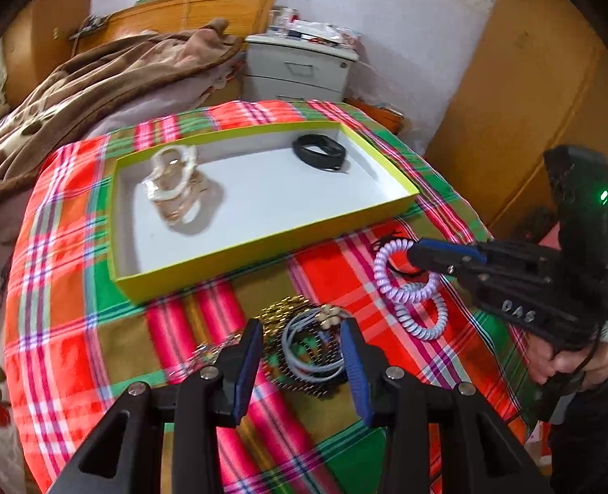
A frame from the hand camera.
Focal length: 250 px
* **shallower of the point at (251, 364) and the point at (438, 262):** The point at (251, 364).
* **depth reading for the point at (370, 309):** 18 cm.
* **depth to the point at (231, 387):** 7 cm.
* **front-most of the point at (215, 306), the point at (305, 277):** The point at (215, 306).
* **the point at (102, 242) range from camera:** 17 cm.
